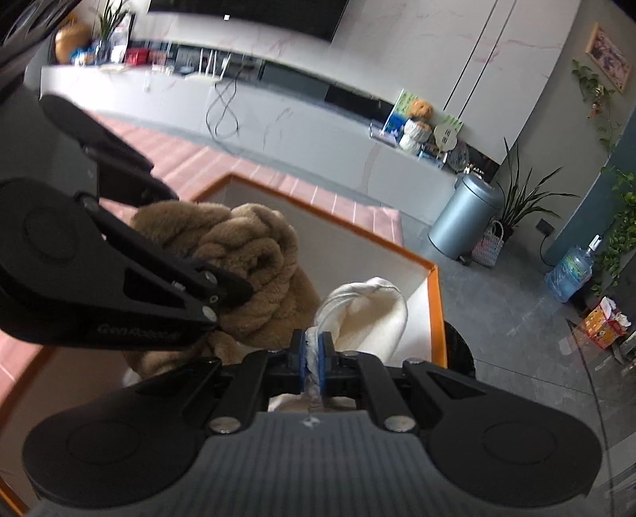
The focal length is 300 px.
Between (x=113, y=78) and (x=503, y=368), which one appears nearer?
(x=503, y=368)

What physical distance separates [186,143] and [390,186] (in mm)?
1179

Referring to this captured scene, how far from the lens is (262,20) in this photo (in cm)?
114.7

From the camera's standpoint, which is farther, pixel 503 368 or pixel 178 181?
pixel 503 368

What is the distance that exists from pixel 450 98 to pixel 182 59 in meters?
1.62

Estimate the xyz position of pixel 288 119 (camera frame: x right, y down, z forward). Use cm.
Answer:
(-12.2, -74.4, 135.4)

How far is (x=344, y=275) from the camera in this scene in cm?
29.2

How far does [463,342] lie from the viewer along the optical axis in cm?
62.8

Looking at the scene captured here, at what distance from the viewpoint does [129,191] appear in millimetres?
149

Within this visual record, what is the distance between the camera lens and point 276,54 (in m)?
1.35

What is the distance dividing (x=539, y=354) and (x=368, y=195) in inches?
48.89

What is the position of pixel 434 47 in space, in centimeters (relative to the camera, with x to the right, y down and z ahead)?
(64.4, -116.8, 116.1)

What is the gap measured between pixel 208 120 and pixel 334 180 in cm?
77.1

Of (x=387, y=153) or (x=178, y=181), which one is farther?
(x=387, y=153)

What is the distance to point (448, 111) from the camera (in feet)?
4.49

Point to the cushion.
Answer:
(246, 258)

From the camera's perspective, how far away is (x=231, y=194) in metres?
0.27

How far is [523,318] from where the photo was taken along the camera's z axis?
1.29 metres
